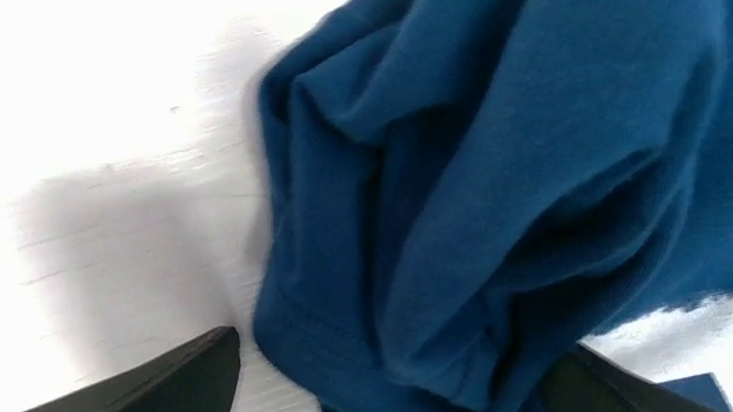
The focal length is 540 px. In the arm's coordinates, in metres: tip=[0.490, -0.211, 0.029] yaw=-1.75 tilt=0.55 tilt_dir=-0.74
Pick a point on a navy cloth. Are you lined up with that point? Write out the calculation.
Navy cloth: at (591, 111)
Going straight down, the gripper lands at: (385, 340)
Offset right in the picture ≈ 0.027 m
Offset up in the picture ≈ 0.064 m
Picture right, in the arm's axes = (cos(yaw), sin(yaw)) = (cos(-1.75), sin(-1.75)) = (-0.178, -0.984)
Picture up, in the arm's axes = (-sin(yaw), cos(yaw)) = (0.984, -0.178)
Move = offset right × picture right + offset up × picture up = 0.027 × (-0.178, -0.984) + 0.064 × (0.984, -0.178) = (0.058, -0.038) m
Target = tip + move = (0.490, -0.211) + (0.058, -0.038) = (0.548, -0.249) m
Length of the move = √(0.058² + (-0.038)²) = 0.069 m
Lined up (within 0.02 m)? 0.069 ≥ 0.02, so no
